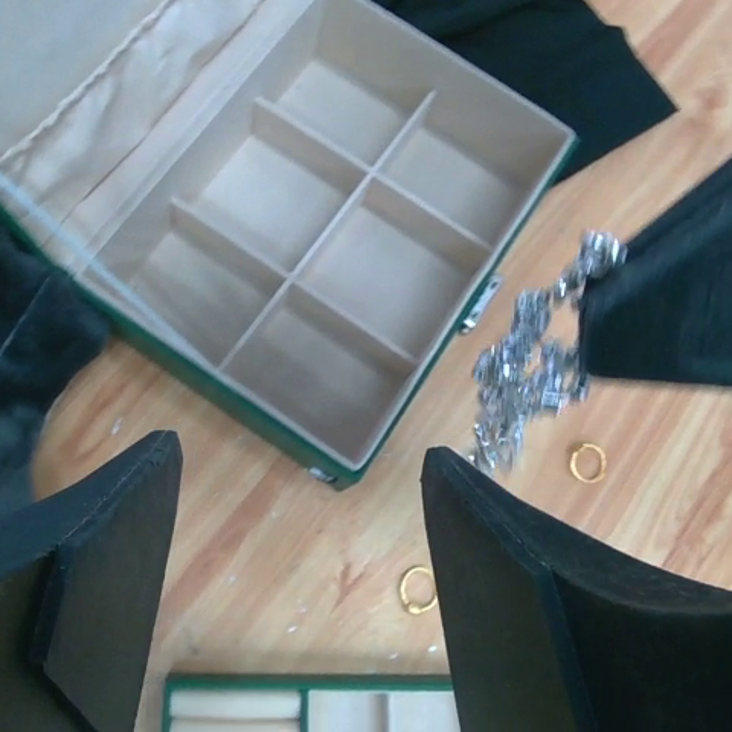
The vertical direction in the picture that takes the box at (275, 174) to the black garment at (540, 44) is up.
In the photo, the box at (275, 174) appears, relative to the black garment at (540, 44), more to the left.
